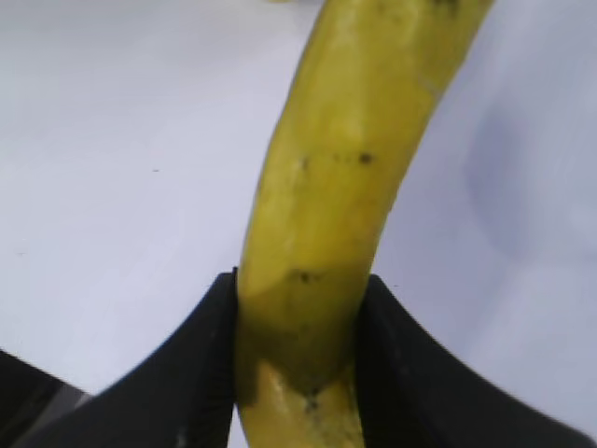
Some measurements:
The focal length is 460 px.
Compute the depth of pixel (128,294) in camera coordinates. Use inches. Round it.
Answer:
Depth: 10 inches.
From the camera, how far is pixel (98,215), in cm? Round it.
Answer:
That's 25 centimeters.
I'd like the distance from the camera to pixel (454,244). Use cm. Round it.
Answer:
The camera is 29 centimeters from pixel (454,244).
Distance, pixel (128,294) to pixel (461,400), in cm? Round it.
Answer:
It comes to 23 centimeters.
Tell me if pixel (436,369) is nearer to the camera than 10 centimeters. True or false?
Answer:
True.
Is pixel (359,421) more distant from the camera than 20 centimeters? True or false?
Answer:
False.
